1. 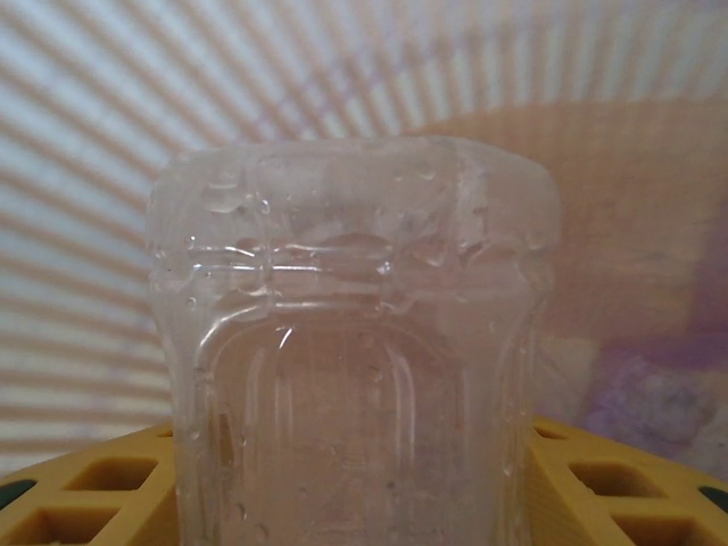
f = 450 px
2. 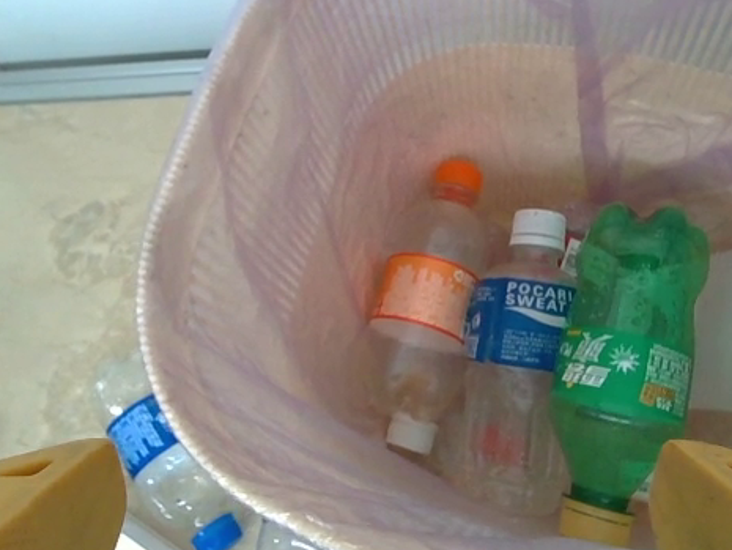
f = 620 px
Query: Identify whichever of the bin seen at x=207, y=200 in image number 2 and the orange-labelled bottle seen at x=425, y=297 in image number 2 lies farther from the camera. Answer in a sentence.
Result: Between the bin seen at x=207, y=200 in image number 2 and the orange-labelled bottle seen at x=425, y=297 in image number 2, the greater distance from the camera belongs to the orange-labelled bottle.
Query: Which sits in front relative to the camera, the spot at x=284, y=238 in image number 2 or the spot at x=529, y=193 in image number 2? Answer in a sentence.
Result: When the spot at x=284, y=238 in image number 2 and the spot at x=529, y=193 in image number 2 are compared by distance to the camera, the closer is the spot at x=284, y=238 in image number 2.
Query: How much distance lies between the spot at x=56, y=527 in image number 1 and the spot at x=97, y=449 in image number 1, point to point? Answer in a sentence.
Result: The real-world distance between the spot at x=56, y=527 in image number 1 and the spot at x=97, y=449 in image number 1 is approximately 0.5 in.
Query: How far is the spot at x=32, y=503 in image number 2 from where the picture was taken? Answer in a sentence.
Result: The z-distance from the camera to the spot at x=32, y=503 in image number 2 is 2.9 in.
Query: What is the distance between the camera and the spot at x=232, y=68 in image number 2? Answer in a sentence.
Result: In camera coordinates, the spot at x=232, y=68 in image number 2 has a depth of 8.2 in.
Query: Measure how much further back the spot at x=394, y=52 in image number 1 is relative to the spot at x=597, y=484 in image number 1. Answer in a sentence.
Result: From the camera, the spot at x=394, y=52 in image number 1 is more distant than the spot at x=597, y=484 in image number 1 by 7.0 in.
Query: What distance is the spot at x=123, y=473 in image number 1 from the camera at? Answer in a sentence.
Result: The distance between the lens and the spot at x=123, y=473 in image number 1 is 2.9 in.
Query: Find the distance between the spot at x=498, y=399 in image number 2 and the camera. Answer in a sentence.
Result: The spot at x=498, y=399 in image number 2 appears at a camera distance of 13.3 in.
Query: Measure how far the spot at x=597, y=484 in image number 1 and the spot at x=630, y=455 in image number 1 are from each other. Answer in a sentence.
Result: The distance from the spot at x=597, y=484 in image number 1 to the spot at x=630, y=455 in image number 1 is 0.3 in.
